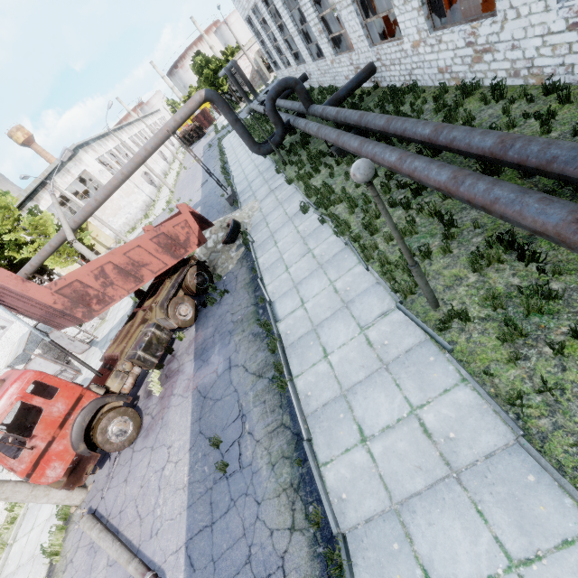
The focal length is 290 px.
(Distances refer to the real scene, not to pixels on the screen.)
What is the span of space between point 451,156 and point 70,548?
1533cm

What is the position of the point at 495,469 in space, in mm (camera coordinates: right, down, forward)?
(2766, 2415, 3873)

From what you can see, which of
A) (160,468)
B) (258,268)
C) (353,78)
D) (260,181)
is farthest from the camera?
(260,181)

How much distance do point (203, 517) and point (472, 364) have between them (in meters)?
6.16

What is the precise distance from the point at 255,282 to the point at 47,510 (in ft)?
34.7

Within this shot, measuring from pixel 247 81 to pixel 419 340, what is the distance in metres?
36.1

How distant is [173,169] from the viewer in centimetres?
5238

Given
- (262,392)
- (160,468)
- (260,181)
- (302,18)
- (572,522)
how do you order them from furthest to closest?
1. (302,18)
2. (260,181)
3. (160,468)
4. (262,392)
5. (572,522)

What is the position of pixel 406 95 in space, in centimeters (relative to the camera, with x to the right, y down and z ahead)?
(507, -834, 1244)

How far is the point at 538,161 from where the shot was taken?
4.96m

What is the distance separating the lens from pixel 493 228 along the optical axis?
239 inches

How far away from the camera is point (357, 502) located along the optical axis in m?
4.59

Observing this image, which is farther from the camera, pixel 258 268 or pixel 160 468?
pixel 258 268

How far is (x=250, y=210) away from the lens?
49.9ft

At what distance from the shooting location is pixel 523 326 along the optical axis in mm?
4668

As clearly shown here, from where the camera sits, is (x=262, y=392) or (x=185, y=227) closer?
(x=262, y=392)

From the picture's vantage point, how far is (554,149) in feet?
15.6

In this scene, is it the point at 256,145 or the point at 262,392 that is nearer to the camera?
the point at 262,392

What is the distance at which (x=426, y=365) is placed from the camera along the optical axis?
521 cm

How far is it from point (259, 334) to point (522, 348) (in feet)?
20.2

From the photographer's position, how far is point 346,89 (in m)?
14.4

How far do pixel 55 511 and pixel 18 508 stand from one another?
349cm

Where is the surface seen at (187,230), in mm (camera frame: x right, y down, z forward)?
(-4156, -2383, 11820)
